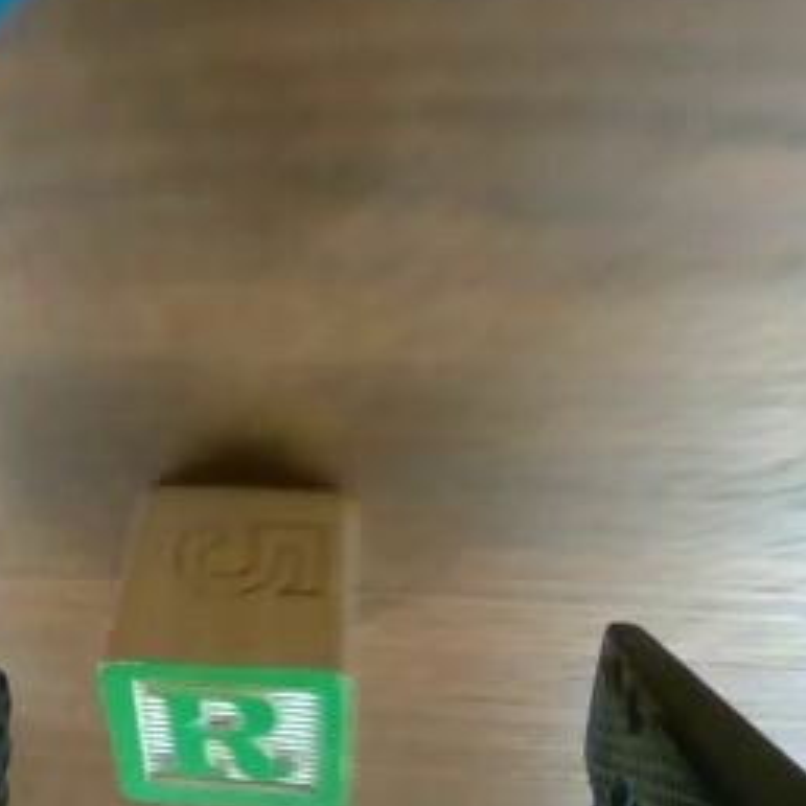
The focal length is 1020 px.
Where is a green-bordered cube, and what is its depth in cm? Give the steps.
Position in the image: (221, 672)
Endpoints: (111, 648), (343, 651)
Apparent size = √((343 - 111)² + (651 - 648)²) = 232 px
Real size ≈ 2.6 cm
Depth = focal length × real size / apparent size = 1020 × 2.6 / 232 = 11.4 cm
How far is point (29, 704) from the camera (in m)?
0.171
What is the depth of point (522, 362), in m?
0.119
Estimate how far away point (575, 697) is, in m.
0.155
